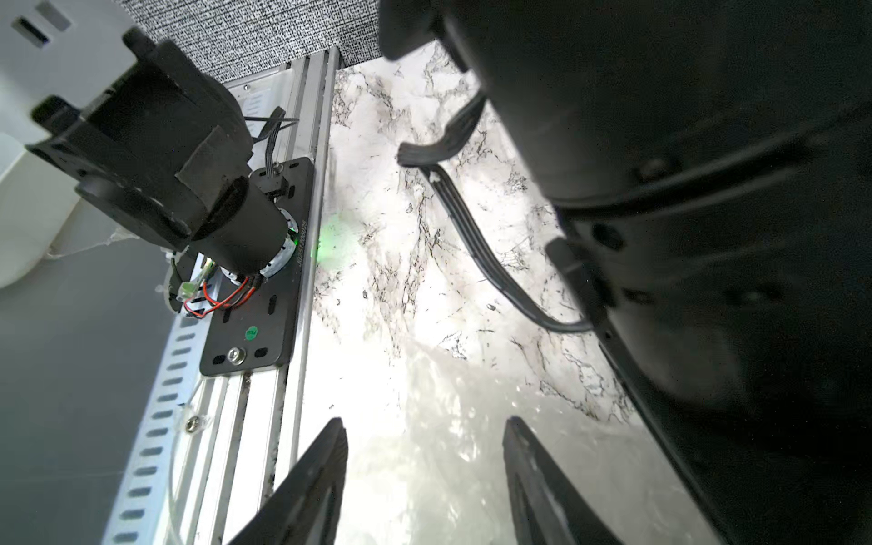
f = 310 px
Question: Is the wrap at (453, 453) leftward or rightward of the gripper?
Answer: I'm going with right.

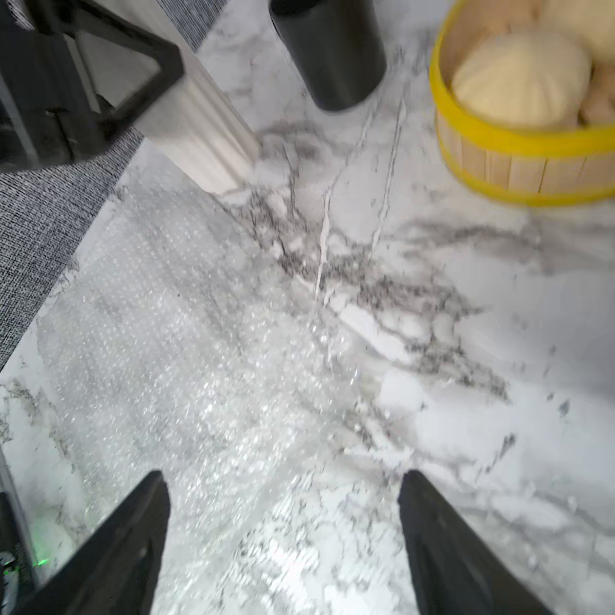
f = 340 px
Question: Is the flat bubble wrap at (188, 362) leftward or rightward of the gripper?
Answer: I'm going with left.

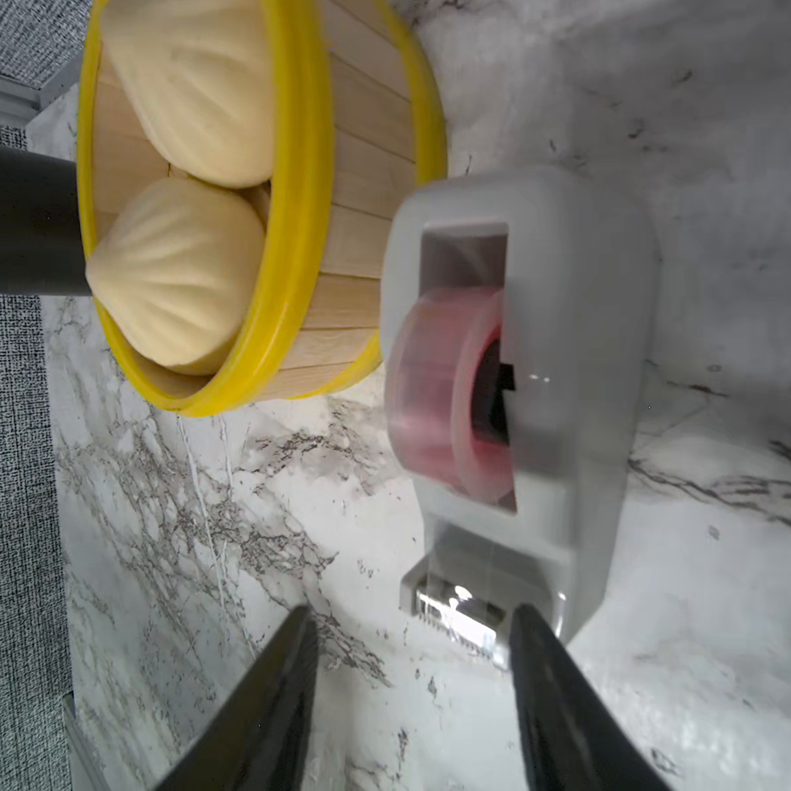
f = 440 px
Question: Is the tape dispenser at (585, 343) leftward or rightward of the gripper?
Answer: I'm going with right.

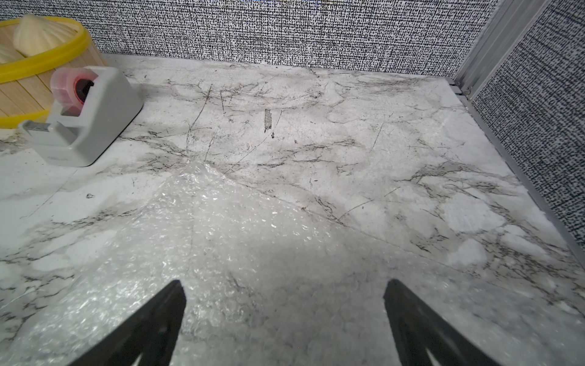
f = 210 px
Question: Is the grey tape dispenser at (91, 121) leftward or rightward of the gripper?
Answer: I'm going with left.

